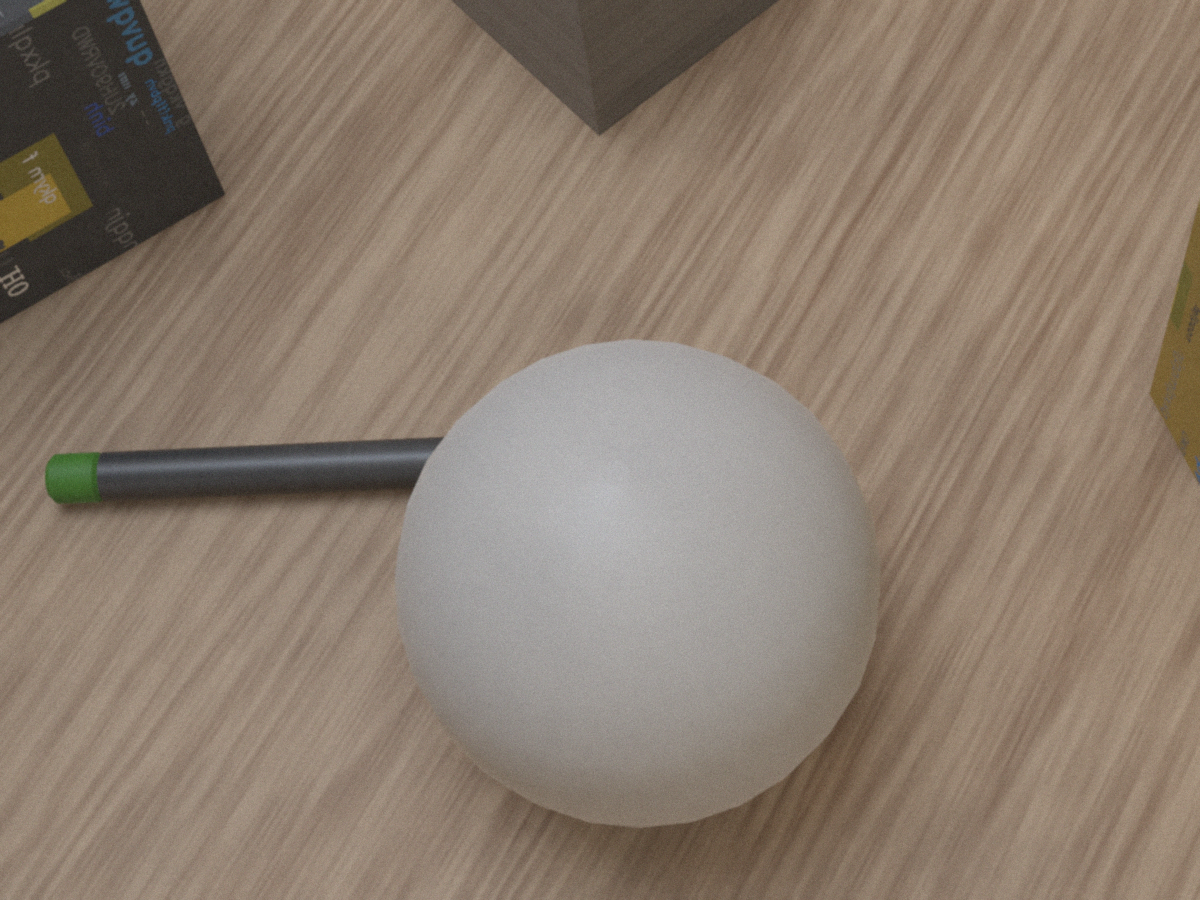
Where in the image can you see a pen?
(238, 470)

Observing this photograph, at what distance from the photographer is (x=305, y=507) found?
1.241 ft

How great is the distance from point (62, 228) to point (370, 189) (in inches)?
2.22

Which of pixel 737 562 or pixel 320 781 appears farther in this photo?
pixel 320 781

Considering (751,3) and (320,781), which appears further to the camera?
(751,3)

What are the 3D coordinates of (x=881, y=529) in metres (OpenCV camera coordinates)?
(0.047, 0.013, 0.366)

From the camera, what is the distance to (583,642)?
0.957ft

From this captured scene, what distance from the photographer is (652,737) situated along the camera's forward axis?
0.971 feet

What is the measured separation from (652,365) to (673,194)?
98mm

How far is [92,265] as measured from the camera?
40.3cm

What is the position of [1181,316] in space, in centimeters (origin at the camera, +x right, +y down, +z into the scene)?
(9.1, -2.1, 34.4)

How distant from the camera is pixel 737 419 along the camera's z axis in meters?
0.303

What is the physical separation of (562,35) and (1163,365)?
11.9cm

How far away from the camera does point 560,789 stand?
0.307 m

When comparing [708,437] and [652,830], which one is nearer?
[708,437]

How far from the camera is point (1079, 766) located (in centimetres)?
34.4

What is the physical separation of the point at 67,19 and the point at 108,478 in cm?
7.7

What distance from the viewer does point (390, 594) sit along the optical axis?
36.9 centimetres
